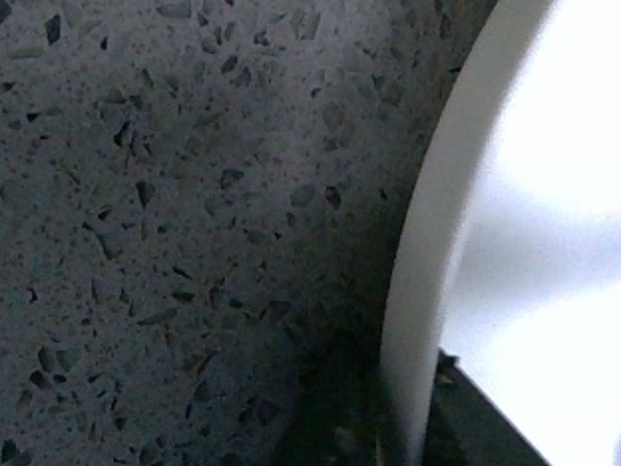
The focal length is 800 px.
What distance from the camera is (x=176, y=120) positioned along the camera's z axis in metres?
0.081

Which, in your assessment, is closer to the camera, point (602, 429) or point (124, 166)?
point (124, 166)

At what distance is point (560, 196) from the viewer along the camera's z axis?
10.7 centimetres

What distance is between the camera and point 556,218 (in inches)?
4.25

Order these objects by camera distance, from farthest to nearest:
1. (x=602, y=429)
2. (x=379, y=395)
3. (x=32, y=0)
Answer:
(x=602, y=429)
(x=379, y=395)
(x=32, y=0)

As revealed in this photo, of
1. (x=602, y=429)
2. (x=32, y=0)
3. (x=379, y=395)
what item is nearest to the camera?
(x=32, y=0)

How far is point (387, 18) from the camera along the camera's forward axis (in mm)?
91

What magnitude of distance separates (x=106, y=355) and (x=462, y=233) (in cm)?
3.9

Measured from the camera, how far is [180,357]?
0.088 metres

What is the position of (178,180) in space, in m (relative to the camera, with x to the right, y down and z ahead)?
(-0.014, -0.006, 0.083)

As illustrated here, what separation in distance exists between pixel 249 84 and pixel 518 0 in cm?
3.1

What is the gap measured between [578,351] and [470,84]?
0.050 metres

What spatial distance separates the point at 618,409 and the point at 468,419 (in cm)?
5.5

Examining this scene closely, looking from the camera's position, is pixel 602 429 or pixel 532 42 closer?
pixel 532 42

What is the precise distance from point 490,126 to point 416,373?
0.027 meters

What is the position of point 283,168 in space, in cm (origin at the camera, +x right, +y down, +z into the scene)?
(-0.3, -0.7, 8.8)

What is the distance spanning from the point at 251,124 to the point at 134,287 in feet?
0.070

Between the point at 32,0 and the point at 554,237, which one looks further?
the point at 554,237

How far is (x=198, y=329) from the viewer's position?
8.8 centimetres

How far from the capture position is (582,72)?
0.103m

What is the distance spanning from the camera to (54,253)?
0.078 metres

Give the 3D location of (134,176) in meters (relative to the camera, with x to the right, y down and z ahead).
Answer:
(-0.018, -0.006, 0.080)

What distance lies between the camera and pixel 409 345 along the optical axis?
0.286 feet
